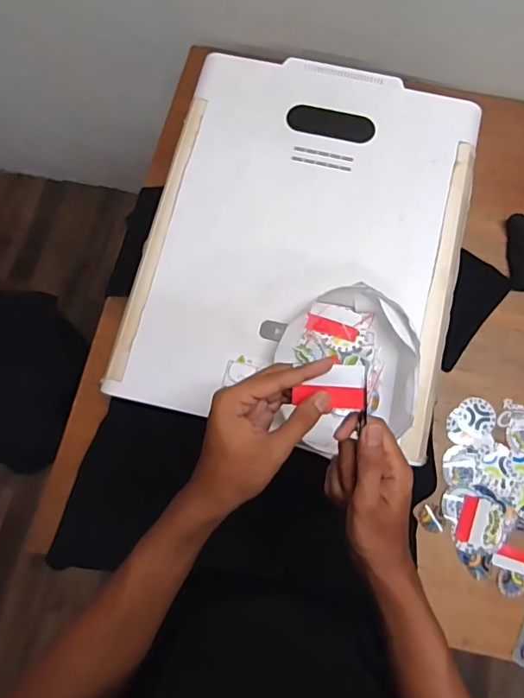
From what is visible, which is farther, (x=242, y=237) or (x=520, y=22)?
(x=520, y=22)

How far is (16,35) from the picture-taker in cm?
161.8

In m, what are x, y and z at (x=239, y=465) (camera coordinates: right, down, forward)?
(-0.016, 0.089, 0.391)

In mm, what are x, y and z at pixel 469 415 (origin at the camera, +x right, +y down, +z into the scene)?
(320, 101, 729)

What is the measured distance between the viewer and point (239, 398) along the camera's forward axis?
1.310 ft

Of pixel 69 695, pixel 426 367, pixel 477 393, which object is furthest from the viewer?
pixel 477 393

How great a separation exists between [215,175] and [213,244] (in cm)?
9.7

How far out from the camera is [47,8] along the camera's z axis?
1.59 m

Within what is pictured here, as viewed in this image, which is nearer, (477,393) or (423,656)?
(423,656)

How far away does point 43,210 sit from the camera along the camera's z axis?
70.60 inches

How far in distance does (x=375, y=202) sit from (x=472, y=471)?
42.1 cm

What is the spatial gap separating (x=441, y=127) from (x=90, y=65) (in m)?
1.56

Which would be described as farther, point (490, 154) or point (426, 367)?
point (490, 154)

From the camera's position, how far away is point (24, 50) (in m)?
1.64

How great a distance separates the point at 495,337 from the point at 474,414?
0.13 m

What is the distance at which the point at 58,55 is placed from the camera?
1.69 m

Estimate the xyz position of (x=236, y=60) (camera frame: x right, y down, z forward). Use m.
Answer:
(-0.035, -0.415, 0.677)

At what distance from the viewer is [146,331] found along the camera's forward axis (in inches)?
24.73

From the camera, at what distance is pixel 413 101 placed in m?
0.64

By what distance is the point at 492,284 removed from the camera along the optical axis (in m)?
0.76

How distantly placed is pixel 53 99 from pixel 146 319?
1.53 metres

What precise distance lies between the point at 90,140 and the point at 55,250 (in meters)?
0.48

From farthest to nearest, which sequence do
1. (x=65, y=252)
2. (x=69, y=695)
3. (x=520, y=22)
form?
(x=65, y=252)
(x=520, y=22)
(x=69, y=695)
